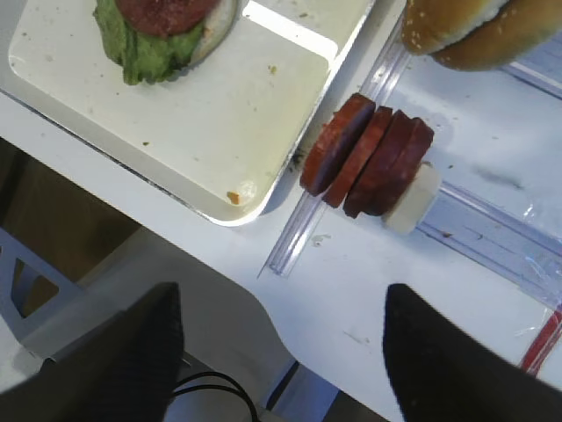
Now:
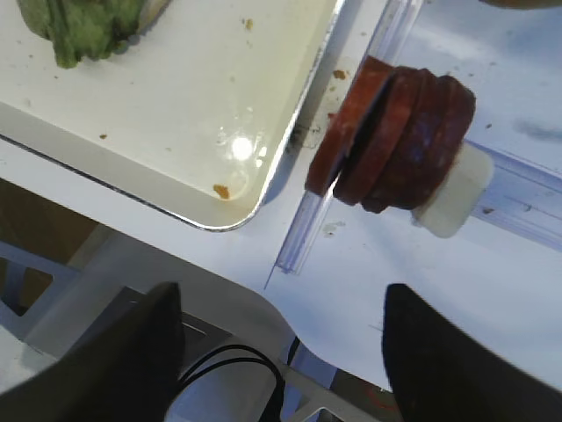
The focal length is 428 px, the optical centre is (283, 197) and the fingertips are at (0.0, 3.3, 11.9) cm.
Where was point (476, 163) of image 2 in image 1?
[429, 178]
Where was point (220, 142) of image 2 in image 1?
[238, 158]
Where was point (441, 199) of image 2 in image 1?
[403, 205]
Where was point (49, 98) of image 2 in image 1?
[108, 109]
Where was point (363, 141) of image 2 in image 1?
[347, 152]
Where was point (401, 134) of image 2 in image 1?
[375, 148]
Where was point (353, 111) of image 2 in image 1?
[341, 122]
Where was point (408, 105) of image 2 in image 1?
[382, 128]
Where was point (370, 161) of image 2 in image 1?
[350, 165]
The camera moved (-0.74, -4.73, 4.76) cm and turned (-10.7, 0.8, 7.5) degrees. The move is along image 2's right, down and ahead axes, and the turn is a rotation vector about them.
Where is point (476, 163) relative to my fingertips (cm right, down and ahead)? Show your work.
Same point in image 1: (429, 178)
Lens distortion: small
Corrected for the turn = (429, 178) rotated by (10.7, -0.8, -7.5) degrees = (418, 78)
Shift in y = 78 - 163 = -85 px
Pixels from centre = 78 - 197 = -119 px
Depth = (focal length * move down - pixels from centre * move ahead) / shift = (428 * (-4.73) - (-119) * 4.76) / (-85) = (-2024.44 - (-566.44)) / (-85) = -1458 / (-85) = 17.2 cm
Right of the camera = (x - centre x) * depth / focal length = (476 - 283) * 17.2 / 428 = 7.8 cm
Down from the camera = (y - centre y) * depth / focal length = (163 - 197) * 17.2 / 428 = -1.4 cm
From the fingertips = (right, down, depth) - fingertips = (7.8, -1.4, 17.2) - (0.0, 3.3, 11.9) = (7.8, -4.7, 5.3) cm
Between the fingers? no
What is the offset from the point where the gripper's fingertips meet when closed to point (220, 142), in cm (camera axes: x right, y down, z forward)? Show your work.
Same point in image 1: (238, 158)
Lens distortion: small
Corrected for the turn = (238, 158) rotated by (10.7, -0.8, -7.5) degrees = (220, 82)
Shift in y = 82 - 142 = -60 px
Pixels from centre = 82 - 197 = -115 px
Depth = (focal length * move down - pixels from centre * move ahead) / shift = (428 * (-4.73) - (-115) * 4.76) / (-60) = (-2024.44 - (-547.4)) / (-60) = -1477.04 / (-60) = 24.6 cm
Right of the camera = (x - centre x) * depth / focal length = (220 - 283) * 24.6 / 428 = -3.6 cm
Down from the camera = (y - centre y) * depth / focal length = (142 - 197) * 24.6 / 428 = -3.2 cm
From the fingertips = (right, down, depth) - fingertips = (-3.6, -3.2, 24.6) - (0.0, 3.3, 11.9) = (-3.6, -6.5, 12.7) cm
Between the fingers? no
